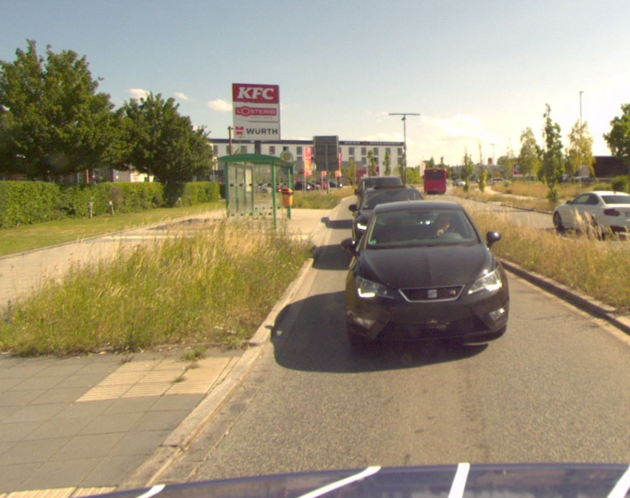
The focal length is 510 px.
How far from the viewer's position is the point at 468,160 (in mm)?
54749

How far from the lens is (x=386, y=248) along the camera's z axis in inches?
272

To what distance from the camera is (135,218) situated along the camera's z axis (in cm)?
2410

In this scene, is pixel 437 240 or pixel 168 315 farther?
pixel 168 315

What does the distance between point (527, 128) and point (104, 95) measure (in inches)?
1648

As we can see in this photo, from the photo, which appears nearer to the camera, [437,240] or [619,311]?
[619,311]

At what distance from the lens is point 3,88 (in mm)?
21265

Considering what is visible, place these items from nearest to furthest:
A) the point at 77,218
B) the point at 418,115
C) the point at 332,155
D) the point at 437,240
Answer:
1. the point at 437,240
2. the point at 77,218
3. the point at 418,115
4. the point at 332,155

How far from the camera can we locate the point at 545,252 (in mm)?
8039

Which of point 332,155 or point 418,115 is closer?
point 418,115

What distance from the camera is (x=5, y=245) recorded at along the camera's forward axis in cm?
1554

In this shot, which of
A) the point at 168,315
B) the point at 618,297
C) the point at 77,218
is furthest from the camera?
the point at 77,218

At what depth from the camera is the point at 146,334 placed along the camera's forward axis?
222 inches

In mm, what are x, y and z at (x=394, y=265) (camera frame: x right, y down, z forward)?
(886, 181, 5375)

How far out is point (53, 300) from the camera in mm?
7653

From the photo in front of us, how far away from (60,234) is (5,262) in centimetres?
555

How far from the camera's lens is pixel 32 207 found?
2033cm

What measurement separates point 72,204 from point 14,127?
10.7ft

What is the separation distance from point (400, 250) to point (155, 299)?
3.08m

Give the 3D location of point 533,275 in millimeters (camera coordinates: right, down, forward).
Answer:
(3796, 489, 8196)

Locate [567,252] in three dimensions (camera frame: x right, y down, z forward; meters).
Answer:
(4.31, 0.10, 7.91)

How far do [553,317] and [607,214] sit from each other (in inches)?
348

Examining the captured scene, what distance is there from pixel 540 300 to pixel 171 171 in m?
27.3
